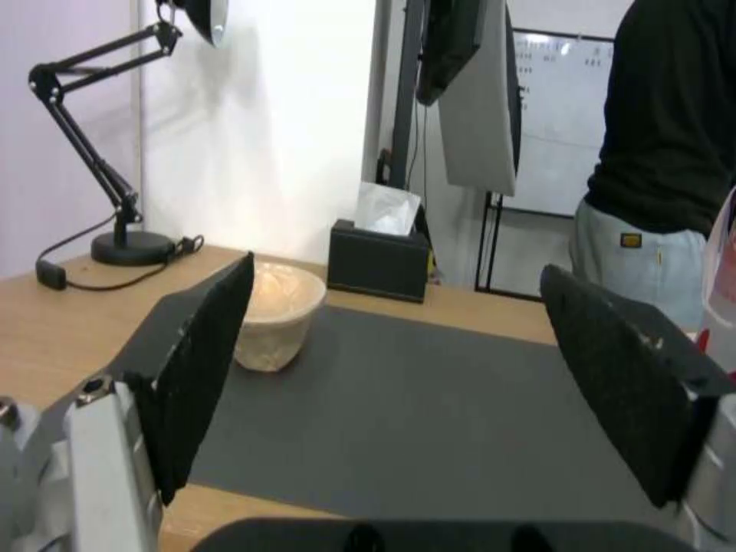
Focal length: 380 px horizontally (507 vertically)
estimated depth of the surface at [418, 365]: 52.6 centimetres
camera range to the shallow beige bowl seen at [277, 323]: 40.1 centimetres
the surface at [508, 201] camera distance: 261.2 centimetres
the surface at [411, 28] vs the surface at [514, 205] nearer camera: the surface at [411, 28]
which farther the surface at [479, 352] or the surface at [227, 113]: the surface at [227, 113]
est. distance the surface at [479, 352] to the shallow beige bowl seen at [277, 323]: 33.2 centimetres
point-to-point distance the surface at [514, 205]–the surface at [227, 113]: 221.7 centimetres
